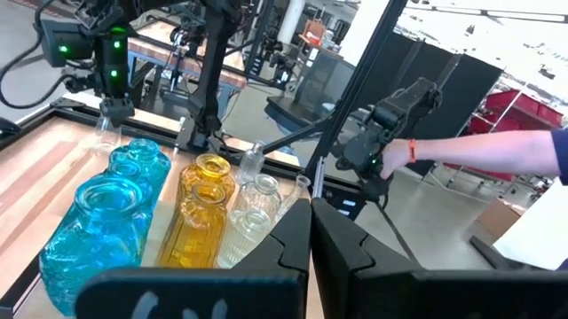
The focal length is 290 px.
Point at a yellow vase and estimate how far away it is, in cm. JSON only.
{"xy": [190, 247], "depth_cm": 30.7}
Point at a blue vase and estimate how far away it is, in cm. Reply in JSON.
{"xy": [95, 244], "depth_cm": 21.7}
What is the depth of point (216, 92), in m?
0.770
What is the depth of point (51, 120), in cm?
71.5
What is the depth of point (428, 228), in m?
2.943
